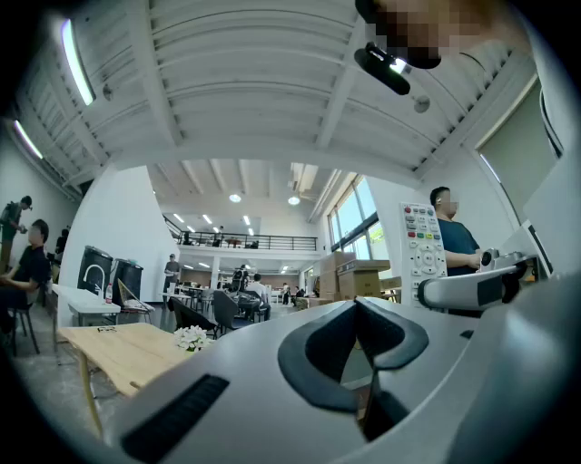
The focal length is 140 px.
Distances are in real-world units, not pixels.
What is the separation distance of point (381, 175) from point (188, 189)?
27.894 feet

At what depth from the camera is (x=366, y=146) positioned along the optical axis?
1.576 metres

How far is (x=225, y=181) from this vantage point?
650.4 centimetres

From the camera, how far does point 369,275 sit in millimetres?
1751

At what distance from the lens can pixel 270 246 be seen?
21.862ft

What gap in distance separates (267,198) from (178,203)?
17.049 ft

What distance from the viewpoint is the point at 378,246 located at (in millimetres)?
3390

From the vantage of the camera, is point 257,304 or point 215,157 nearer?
point 215,157

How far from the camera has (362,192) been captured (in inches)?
162.18

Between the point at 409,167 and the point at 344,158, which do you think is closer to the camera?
the point at 344,158

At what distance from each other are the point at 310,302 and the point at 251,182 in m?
6.166

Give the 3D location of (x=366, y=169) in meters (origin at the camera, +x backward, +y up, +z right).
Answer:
(-1.672, 0.881, 1.016)

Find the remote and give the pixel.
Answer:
(422, 249)

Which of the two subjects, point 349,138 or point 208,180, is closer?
point 349,138

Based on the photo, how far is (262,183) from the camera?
6723 mm

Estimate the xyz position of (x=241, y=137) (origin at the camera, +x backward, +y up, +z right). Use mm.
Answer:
(-1433, 1174, -630)

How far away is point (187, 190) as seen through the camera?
20.751ft

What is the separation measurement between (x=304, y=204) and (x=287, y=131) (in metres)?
6.302
